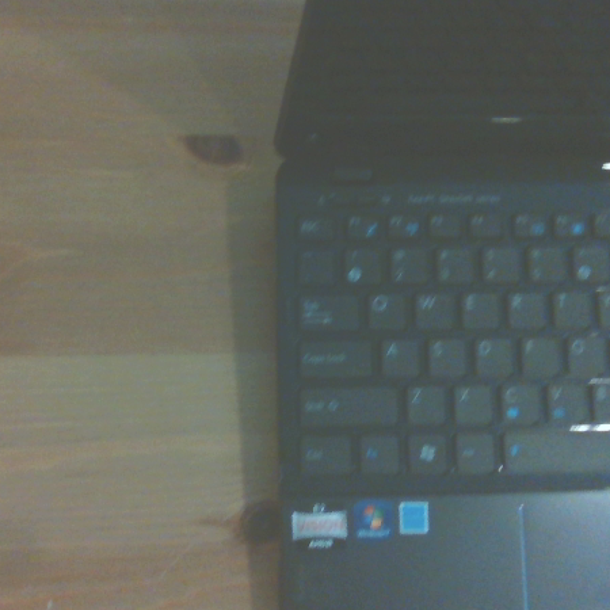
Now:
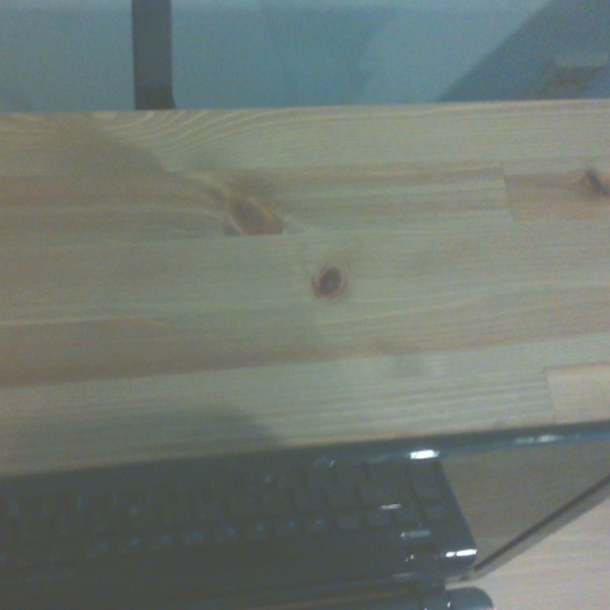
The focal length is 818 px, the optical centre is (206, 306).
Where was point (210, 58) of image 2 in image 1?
out of view
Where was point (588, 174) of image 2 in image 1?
out of view
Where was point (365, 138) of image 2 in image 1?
out of view
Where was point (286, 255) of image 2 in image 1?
out of view
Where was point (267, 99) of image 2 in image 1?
out of view
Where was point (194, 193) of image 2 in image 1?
out of view
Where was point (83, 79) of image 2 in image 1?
out of view
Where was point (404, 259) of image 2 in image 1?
out of view
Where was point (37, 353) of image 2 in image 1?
out of view
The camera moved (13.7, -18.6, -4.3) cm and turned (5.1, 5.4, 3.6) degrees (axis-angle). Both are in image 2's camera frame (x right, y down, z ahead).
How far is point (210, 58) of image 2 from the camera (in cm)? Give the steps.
Same point in image 1: out of view, so can't triangulate
Depth by eye ≈ 94.5 cm
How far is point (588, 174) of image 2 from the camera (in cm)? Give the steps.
Same point in image 1: out of view, so can't triangulate
Depth by eye ≈ 53.5 cm
